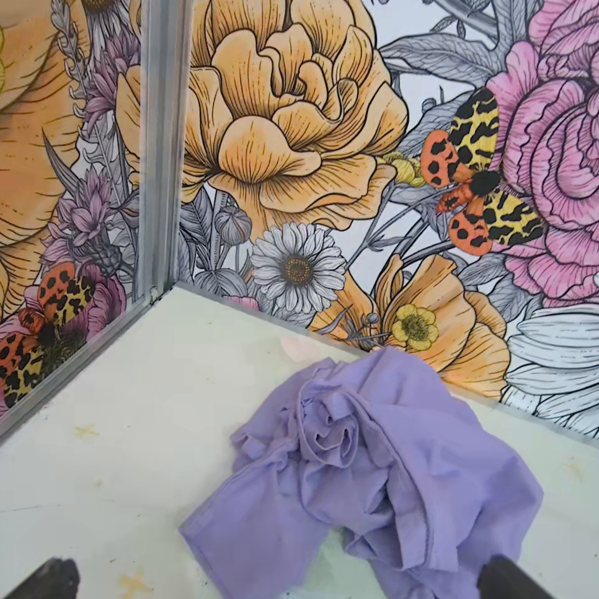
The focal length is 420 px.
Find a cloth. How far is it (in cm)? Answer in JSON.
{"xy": [365, 451], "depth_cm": 34.0}
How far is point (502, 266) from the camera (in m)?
0.473
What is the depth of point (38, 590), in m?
0.080
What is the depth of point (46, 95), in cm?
34.3
